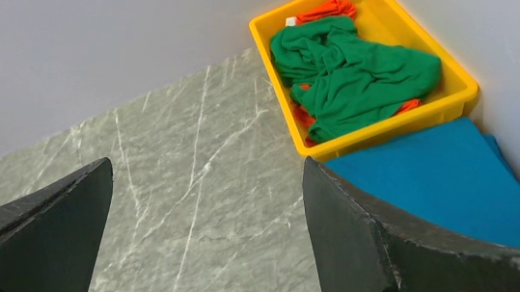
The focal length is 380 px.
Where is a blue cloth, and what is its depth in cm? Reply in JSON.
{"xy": [446, 173], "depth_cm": 47.2}
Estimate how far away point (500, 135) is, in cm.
48.3
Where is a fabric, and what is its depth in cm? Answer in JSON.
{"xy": [337, 7], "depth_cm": 74.7}
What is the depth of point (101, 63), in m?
0.808
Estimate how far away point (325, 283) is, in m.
0.115
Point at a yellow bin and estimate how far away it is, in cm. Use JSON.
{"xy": [383, 22], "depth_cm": 70.1}
